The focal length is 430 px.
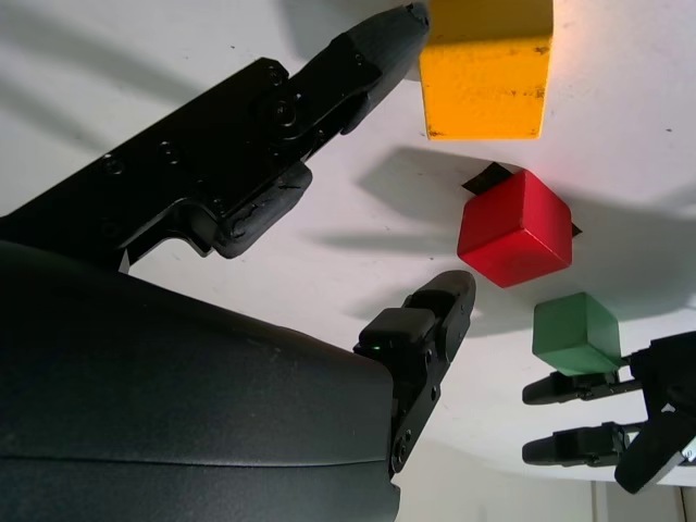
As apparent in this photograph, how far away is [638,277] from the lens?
1.017 ft

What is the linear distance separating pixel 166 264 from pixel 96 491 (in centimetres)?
47.1

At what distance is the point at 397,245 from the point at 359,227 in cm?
3.4

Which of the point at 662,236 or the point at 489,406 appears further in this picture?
the point at 489,406

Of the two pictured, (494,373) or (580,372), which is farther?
(494,373)

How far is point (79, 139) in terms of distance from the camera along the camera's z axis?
1.118ft

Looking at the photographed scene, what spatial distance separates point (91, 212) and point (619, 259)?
32.4 centimetres

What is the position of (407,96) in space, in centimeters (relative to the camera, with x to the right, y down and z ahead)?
(2.8, -9.3, 23.8)

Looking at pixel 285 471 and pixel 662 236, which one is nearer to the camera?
pixel 285 471

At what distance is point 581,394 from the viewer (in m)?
0.351

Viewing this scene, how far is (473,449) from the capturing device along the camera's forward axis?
752 mm

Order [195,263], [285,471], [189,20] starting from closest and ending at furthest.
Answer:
[285,471] → [189,20] → [195,263]

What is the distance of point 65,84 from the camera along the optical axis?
296mm

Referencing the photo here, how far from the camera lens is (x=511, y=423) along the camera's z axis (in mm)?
600

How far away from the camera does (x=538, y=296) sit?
357 millimetres

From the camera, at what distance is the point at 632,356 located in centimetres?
32.0

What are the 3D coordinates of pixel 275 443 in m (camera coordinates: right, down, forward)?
(-0.013, 0.029, 0.069)

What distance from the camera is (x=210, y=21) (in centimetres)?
23.2

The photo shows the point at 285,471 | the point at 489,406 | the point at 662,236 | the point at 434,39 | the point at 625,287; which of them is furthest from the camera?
the point at 489,406

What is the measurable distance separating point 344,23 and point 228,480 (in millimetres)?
217

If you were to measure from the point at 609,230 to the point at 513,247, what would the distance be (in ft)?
0.283

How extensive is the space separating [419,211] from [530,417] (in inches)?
15.64

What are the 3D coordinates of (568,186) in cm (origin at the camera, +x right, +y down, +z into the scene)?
(12.9, -4.6, 26.0)
